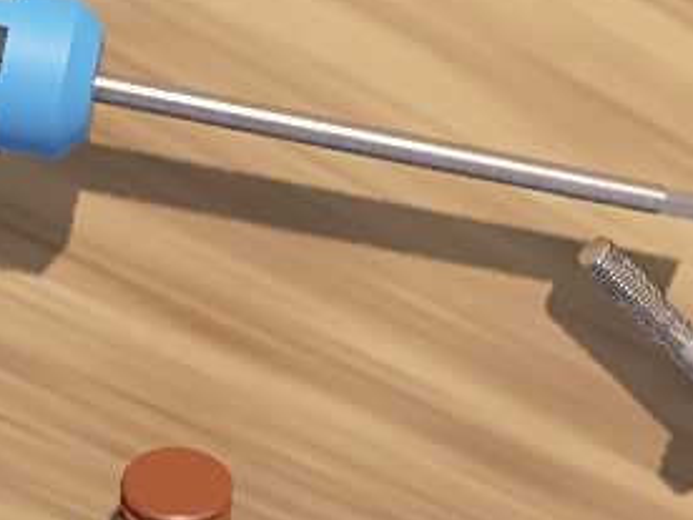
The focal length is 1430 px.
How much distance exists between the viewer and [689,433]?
0.690 feet

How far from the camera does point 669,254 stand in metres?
0.194

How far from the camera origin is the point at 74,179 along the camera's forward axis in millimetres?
186

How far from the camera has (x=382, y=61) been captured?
0.586 ft

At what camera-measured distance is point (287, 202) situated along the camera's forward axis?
0.189 metres

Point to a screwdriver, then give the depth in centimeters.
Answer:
(43,76), 15.8 centimeters
